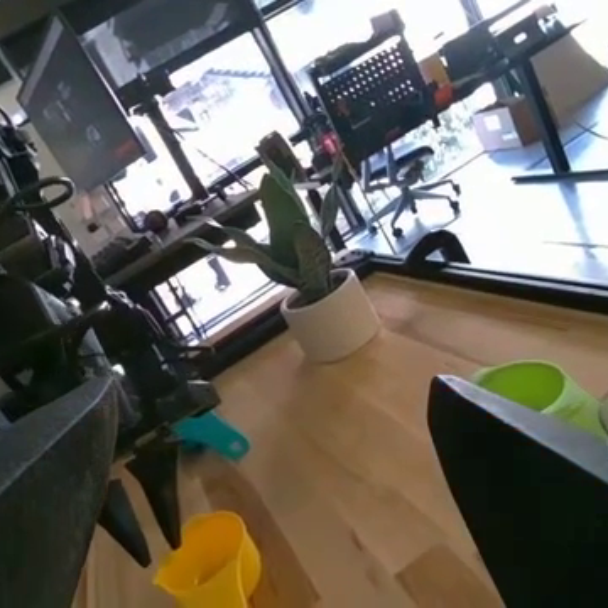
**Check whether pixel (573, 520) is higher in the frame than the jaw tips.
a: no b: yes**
a

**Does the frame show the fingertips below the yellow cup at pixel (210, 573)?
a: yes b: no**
b

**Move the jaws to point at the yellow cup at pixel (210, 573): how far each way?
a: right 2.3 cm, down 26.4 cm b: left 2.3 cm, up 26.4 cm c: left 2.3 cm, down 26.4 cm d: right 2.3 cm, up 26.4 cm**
c

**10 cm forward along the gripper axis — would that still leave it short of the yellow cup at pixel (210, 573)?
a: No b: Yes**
b

